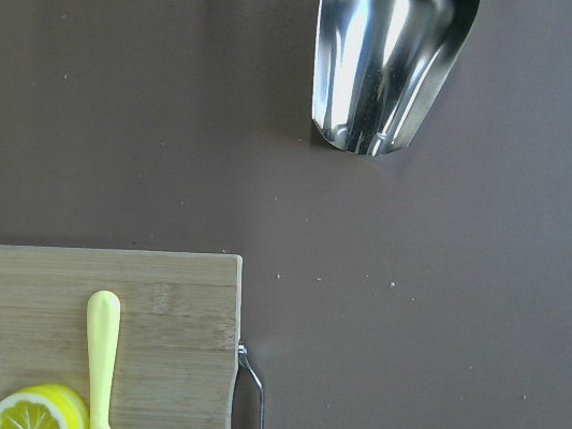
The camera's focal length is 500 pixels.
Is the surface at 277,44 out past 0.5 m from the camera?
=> no
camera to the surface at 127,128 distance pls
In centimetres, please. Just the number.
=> 35.6
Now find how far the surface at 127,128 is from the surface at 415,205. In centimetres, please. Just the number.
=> 21.3
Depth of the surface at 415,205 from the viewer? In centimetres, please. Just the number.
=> 34.9
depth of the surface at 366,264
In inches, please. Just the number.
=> 13.9
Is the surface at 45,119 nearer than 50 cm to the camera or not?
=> yes
